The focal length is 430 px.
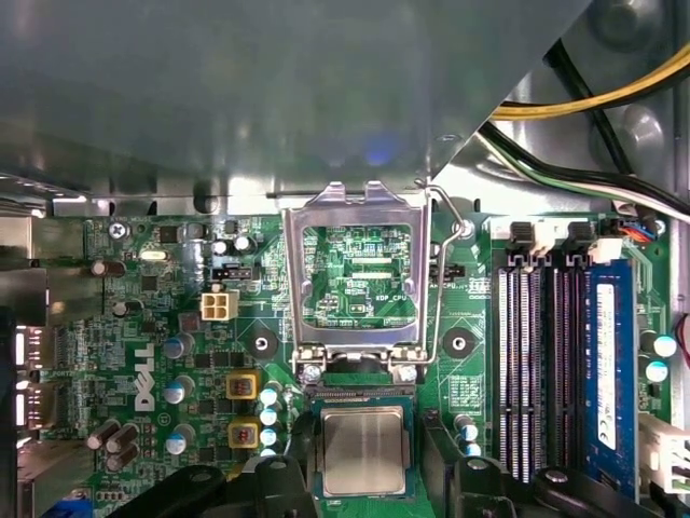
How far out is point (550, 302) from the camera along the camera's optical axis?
0.157m

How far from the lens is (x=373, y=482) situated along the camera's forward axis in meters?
0.155

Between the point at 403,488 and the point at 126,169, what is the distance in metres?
0.143

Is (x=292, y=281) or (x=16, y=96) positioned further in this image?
(x=292, y=281)

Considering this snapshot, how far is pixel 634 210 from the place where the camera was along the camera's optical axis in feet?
0.519

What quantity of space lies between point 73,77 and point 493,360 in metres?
0.152

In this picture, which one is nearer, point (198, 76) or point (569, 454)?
point (198, 76)

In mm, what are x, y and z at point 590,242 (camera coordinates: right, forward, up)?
(83, 143, 7)

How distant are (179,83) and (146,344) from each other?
127mm

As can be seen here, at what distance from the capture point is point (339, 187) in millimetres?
132

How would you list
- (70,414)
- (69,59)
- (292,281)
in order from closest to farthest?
(69,59)
(292,281)
(70,414)

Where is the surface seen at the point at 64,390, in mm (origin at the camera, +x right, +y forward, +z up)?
(-110, 165, -49)

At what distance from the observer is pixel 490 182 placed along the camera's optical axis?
0.561 ft

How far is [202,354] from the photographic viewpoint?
0.538 feet

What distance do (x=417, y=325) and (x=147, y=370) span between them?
106mm

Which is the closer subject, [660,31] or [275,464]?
[275,464]

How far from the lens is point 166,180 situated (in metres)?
0.141

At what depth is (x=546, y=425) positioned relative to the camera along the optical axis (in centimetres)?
15.9

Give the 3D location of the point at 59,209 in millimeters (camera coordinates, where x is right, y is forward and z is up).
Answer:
(-117, 173, 22)

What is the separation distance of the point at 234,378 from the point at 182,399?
0.092 ft

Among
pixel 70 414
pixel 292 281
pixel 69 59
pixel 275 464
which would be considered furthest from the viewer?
pixel 70 414

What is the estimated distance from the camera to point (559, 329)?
0.155 metres
